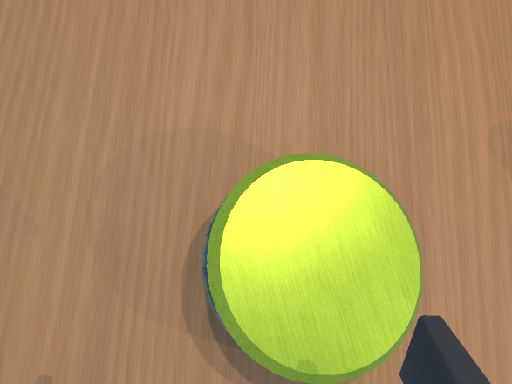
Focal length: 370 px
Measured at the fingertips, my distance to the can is 6.1 cm.
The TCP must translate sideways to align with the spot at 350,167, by 5.7 cm right.
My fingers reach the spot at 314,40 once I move 5.4 cm right, 5.0 cm up and 15.1 cm forward.
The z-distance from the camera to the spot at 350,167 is 14.5 cm.
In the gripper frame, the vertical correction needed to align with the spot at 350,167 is 1.3 cm up.
